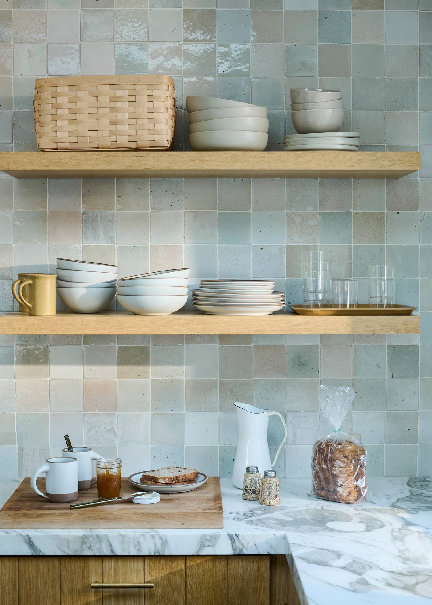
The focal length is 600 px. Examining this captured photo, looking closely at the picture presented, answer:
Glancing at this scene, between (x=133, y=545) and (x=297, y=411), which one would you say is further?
(x=297, y=411)

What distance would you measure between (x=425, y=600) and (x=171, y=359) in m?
1.07

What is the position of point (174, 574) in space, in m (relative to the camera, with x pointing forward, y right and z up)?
(1.57, -0.11, -0.71)

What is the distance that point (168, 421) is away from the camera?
79.7 inches

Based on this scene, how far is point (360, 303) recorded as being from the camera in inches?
80.0

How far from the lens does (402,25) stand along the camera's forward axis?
2.00 meters

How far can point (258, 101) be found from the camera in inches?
78.5

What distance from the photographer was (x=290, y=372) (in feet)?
6.67

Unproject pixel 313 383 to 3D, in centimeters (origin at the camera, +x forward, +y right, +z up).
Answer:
(203, 33, -27)

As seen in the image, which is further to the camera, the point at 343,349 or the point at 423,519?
the point at 343,349

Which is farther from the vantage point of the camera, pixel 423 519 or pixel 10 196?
pixel 10 196

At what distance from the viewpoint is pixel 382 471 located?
80.4 inches

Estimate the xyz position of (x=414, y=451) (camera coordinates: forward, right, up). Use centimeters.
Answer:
(204, 67, -50)

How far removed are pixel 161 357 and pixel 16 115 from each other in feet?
3.06

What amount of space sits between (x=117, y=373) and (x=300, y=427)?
641mm

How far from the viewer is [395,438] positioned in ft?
6.69

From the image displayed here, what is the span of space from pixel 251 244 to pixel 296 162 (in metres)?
0.37

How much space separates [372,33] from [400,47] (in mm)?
102

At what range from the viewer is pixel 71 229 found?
2.02m

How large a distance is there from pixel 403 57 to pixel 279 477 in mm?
1460

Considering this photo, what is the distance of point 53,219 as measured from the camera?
201 centimetres
